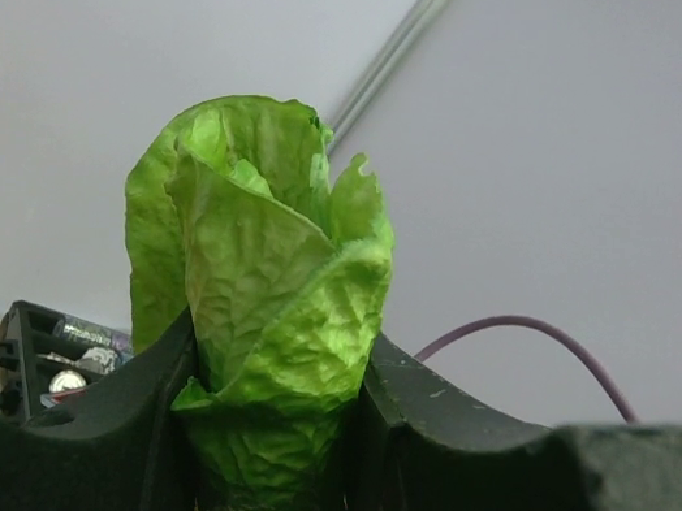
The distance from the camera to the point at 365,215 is 9.7 centimetres.
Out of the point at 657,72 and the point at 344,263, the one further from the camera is the point at 657,72.
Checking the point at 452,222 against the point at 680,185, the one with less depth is the point at 680,185.
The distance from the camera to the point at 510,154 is 85.5 centimetres.
